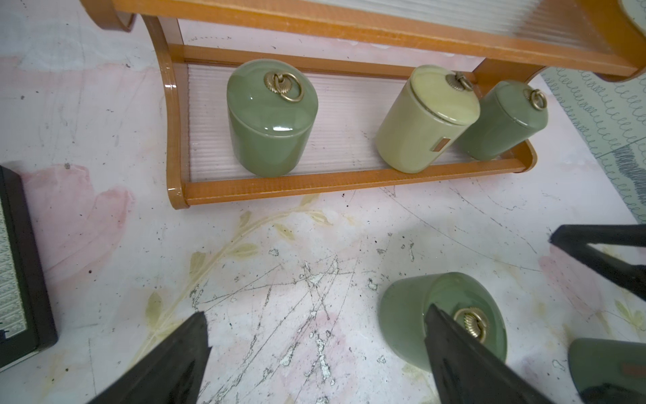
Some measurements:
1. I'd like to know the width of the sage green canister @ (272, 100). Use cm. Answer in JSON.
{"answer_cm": 6.8}
